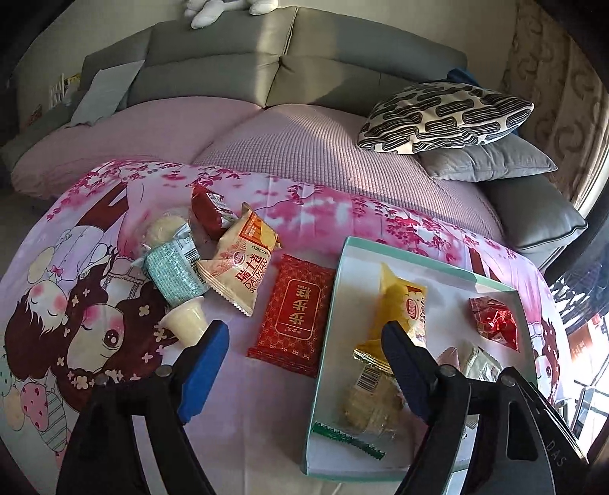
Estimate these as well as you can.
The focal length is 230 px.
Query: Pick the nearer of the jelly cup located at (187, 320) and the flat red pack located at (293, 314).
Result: jelly cup
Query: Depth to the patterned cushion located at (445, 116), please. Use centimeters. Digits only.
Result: 34.0
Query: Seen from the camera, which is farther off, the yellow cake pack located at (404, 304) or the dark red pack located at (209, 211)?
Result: dark red pack
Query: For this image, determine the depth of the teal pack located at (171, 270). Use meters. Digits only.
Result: 0.182
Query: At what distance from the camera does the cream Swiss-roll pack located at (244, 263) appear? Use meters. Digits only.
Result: 0.198
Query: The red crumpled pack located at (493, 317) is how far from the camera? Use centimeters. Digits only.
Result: 19.3
